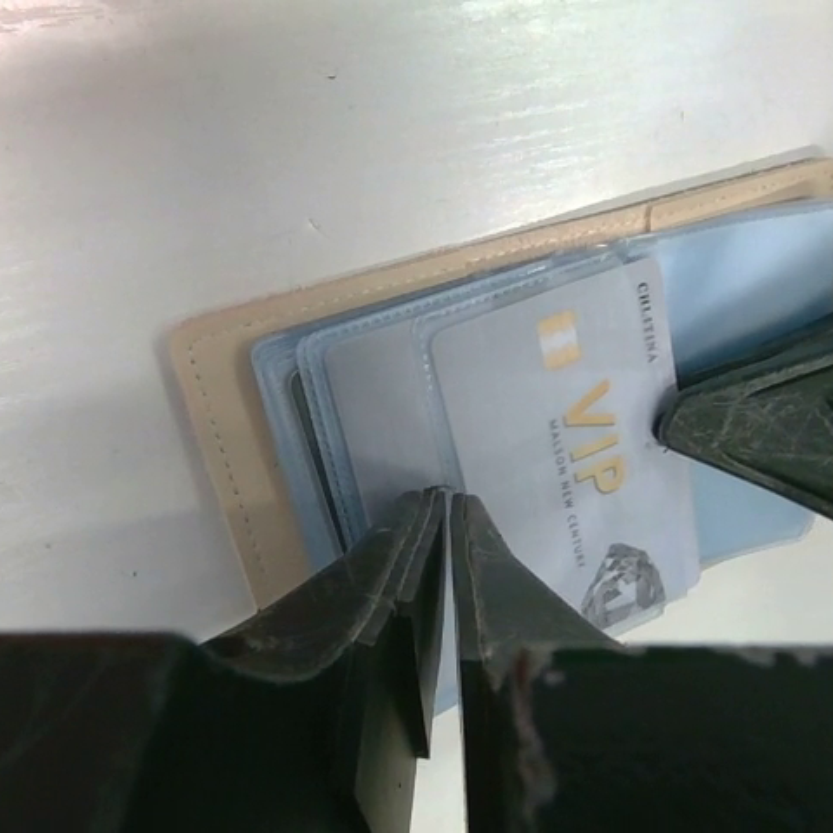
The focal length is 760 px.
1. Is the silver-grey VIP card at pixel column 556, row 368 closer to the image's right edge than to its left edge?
Yes.
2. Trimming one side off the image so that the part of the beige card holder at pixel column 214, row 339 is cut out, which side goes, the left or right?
Left.
